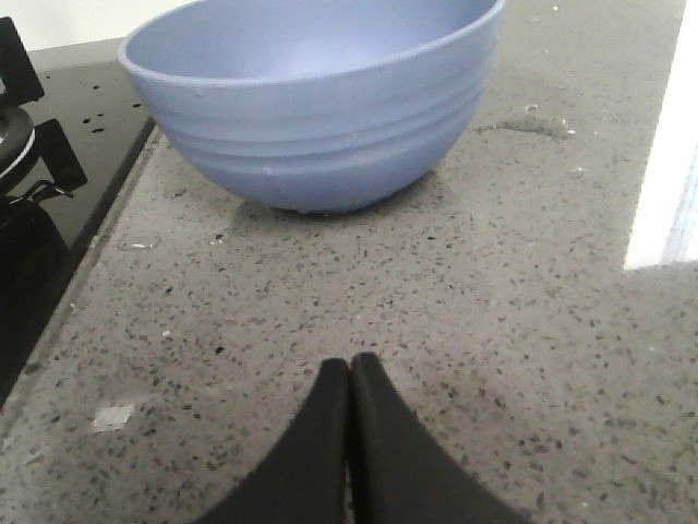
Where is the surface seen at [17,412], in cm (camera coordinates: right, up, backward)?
(-10.2, -4.9, -16.5)

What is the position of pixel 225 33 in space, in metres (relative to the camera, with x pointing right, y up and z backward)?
(-0.063, 0.107, -0.266)

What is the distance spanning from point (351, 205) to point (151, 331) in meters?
0.087

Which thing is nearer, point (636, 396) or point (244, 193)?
point (636, 396)

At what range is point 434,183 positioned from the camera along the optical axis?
0.242 metres

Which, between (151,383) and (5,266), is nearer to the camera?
(151,383)

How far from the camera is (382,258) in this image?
204 millimetres

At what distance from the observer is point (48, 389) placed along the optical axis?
17.1 cm

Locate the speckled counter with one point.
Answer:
(524, 329)

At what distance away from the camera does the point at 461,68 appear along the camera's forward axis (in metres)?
0.172

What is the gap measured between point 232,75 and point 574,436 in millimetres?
224

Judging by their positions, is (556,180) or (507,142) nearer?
(556,180)

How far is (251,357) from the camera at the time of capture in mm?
172

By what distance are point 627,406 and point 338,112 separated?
115 millimetres

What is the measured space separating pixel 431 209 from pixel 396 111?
0.068 meters

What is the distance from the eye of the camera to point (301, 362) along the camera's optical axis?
0.168 metres

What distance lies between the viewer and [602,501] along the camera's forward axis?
0.125 m

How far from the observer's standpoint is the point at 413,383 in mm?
157

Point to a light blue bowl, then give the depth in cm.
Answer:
[317, 98], 15.7 cm
